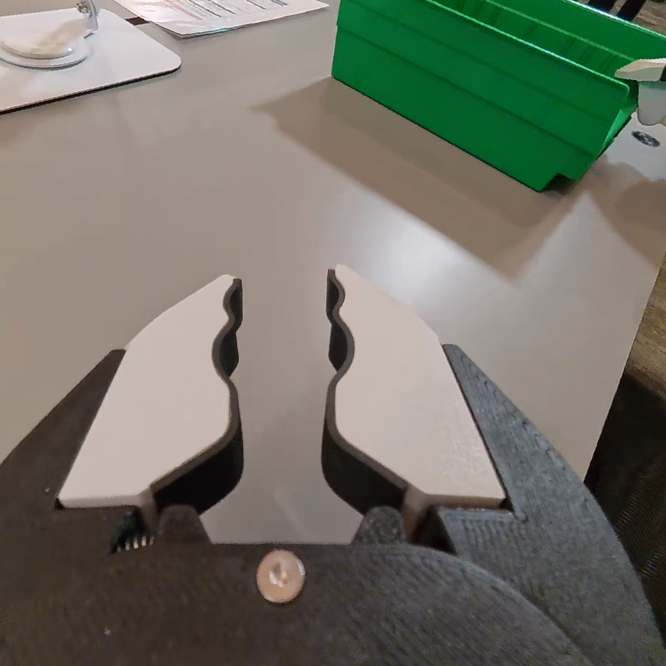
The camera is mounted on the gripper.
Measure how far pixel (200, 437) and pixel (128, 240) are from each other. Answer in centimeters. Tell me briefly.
It's about 21.9 centimetres.
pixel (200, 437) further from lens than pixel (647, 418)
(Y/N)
N
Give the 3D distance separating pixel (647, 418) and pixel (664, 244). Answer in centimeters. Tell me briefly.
~15.9 centimetres
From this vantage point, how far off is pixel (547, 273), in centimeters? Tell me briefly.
The camera is 32.9 centimetres from pixel (547, 273).
